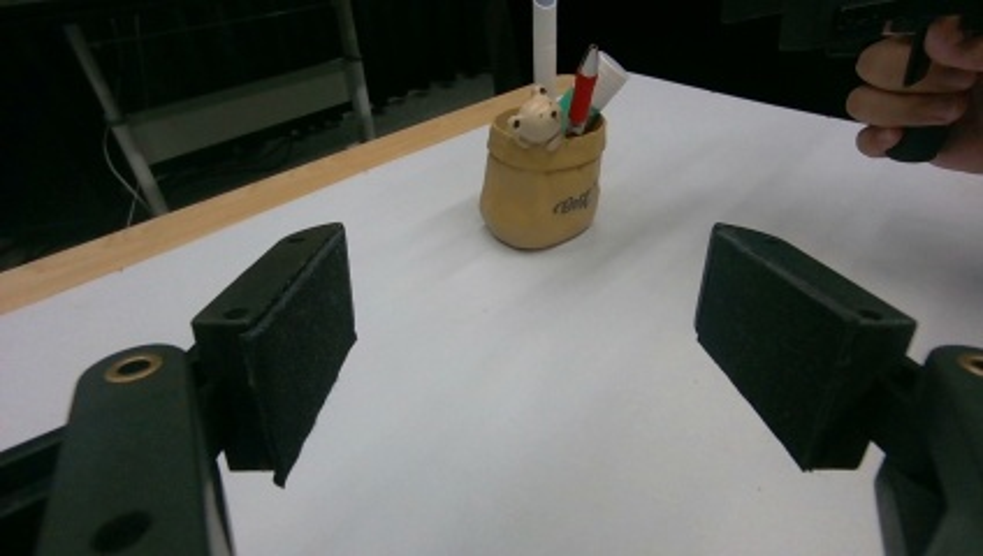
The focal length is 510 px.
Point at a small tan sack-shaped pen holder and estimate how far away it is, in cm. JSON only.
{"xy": [541, 191], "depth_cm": 31.8}
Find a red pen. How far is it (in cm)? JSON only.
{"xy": [585, 79], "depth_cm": 26.7}
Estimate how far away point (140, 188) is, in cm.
151.2
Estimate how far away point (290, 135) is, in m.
2.22
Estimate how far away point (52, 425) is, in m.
0.24
